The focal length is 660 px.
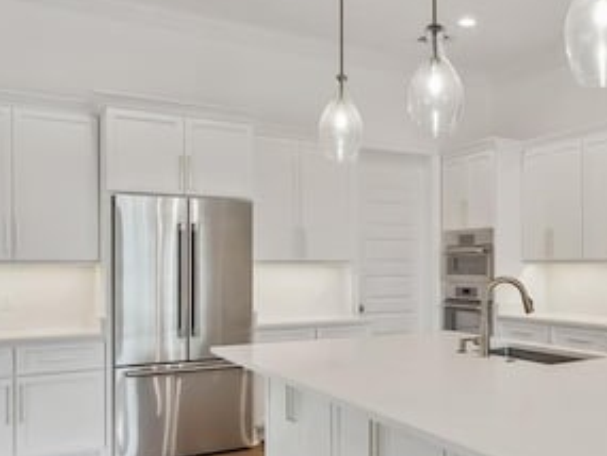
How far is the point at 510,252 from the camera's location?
5575 millimetres

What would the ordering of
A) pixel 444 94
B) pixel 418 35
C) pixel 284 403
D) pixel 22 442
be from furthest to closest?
pixel 418 35 > pixel 22 442 > pixel 284 403 > pixel 444 94

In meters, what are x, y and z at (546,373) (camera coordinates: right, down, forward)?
(0.91, 0.55, 2.34)

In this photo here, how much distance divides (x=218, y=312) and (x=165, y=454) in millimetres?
1005

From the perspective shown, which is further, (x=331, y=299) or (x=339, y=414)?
(x=331, y=299)

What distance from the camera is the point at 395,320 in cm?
613

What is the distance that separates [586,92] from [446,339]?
9.66 feet

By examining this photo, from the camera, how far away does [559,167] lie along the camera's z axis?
5107 millimetres

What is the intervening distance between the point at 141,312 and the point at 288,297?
4.66 feet

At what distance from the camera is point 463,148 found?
19.6 feet

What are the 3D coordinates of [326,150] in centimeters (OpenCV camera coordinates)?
(13, -37, 331)

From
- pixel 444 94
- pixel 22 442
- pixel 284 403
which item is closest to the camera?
pixel 444 94

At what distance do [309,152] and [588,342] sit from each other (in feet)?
8.78

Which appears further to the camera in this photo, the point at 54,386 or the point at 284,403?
the point at 54,386

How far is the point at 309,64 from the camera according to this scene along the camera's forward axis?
5.91 metres

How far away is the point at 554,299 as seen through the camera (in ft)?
18.3

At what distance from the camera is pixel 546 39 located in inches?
211

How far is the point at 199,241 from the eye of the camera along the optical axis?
4.85 m

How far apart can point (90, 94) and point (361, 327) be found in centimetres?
258

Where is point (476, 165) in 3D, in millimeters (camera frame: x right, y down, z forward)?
(1546, -565, 5791)

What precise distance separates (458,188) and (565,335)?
184cm

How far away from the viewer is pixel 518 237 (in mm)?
5615
